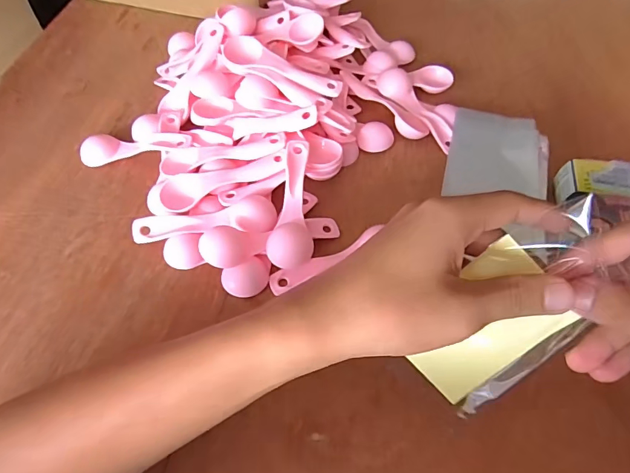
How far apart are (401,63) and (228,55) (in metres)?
0.197

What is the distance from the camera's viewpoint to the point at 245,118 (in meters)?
0.386

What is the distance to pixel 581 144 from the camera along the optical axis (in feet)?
1.399

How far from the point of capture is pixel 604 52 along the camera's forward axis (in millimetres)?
496

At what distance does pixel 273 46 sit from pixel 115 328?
0.297 metres

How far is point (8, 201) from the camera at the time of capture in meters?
0.376

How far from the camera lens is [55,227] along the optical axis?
0.359m

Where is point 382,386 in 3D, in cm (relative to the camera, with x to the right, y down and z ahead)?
(4.6, 10.2, 28.7)

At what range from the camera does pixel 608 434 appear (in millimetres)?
268

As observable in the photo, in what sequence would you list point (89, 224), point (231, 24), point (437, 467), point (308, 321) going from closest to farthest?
point (308, 321), point (437, 467), point (89, 224), point (231, 24)

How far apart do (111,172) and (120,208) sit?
46 millimetres

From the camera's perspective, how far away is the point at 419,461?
26.2 cm

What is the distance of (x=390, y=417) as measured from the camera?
0.277m

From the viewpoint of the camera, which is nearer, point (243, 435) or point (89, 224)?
point (243, 435)

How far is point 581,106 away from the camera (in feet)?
1.465

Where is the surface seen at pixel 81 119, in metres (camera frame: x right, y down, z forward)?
(-0.241, -0.121, 0.435)

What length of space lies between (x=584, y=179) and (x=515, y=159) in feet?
0.207

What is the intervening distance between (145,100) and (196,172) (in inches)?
6.12

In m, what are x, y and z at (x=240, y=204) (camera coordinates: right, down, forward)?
(-0.061, -0.027, 0.348)

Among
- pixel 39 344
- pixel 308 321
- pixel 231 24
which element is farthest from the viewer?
pixel 231 24

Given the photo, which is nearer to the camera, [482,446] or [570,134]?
[482,446]

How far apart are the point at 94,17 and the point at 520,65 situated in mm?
526

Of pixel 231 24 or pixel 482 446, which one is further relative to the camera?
pixel 231 24
